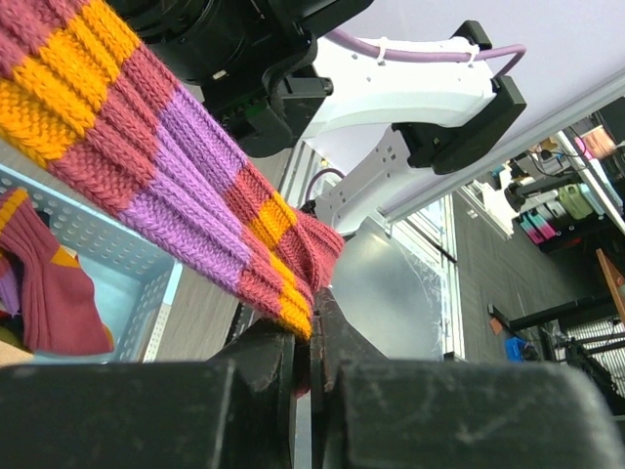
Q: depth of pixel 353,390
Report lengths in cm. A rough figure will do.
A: Around 4 cm
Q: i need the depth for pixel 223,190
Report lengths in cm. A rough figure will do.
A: Around 10 cm
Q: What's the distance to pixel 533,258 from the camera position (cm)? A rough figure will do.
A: Around 442 cm
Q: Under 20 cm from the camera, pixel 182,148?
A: Yes
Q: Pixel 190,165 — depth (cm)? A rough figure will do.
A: Around 9 cm
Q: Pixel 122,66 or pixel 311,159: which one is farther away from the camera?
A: Pixel 311,159
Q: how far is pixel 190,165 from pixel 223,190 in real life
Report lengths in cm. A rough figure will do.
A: Around 1 cm
